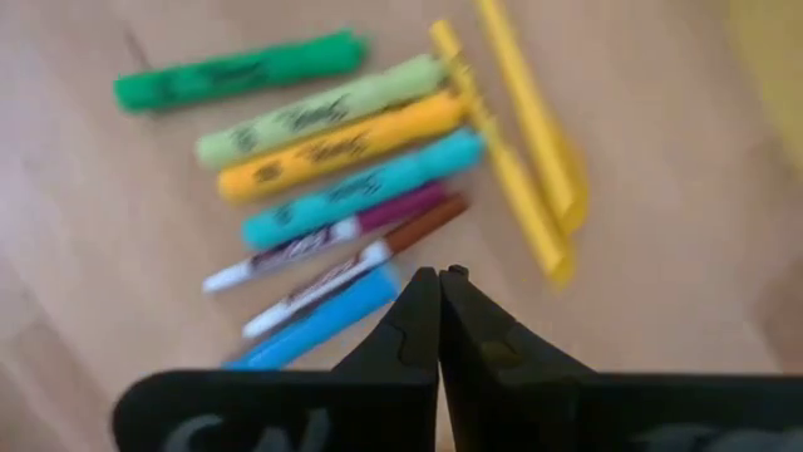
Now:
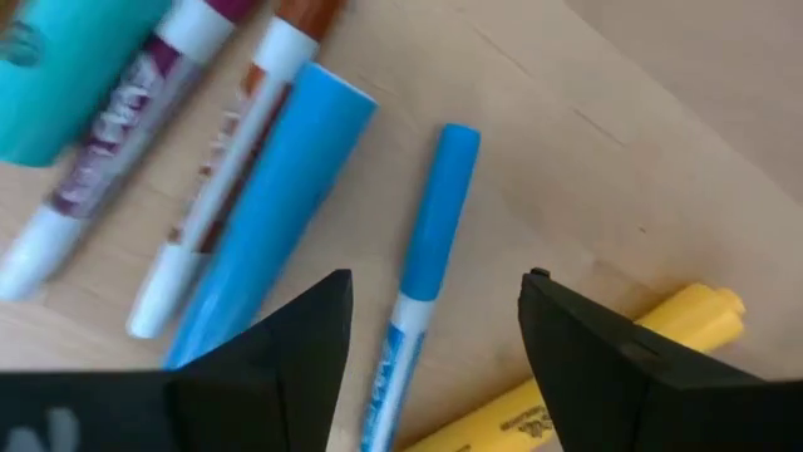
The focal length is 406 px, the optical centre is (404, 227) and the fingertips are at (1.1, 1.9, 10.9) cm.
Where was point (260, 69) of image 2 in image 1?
[361, 258]
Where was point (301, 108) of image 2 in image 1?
[364, 287]
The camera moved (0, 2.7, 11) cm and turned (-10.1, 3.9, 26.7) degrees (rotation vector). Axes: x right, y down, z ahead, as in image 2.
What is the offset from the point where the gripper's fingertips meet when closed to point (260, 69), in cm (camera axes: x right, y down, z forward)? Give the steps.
In image 1: (361, 258)
Lens distortion: small
Corrected for the turn = (361, 258) rotated by (10.1, -3.9, -26.7) degrees = (336, 211)
Parallax in y = 211 − 69 = 142 px
Pixels from centre = 211 − 227 = -16 px
Depth = (focal length × move down − pixels from centre × move ahead) ÷ parallax = (406 × 2.7 − (-16) × 11) ÷ 142 = (1096.2 − (-176)) ÷ 142 = 1272.2 ÷ 142 = 9.0 cm
Right of the camera = (x − centre x) × depth ÷ focal length = (260 − 404) × 9.0 ÷ 406 = -3.2 cm
Down from the camera = (y − centre y) × depth ÷ focal length = (69 − 227) × 9.0 ÷ 406 = -3.5 cm
Offset = (right, down, depth) − fingertips = (-3.2, -3.5, 9.0) − (1.1, 1.9, 10.9) = (-4.3, -5.4, -1.9) cm
Between the fingers? no
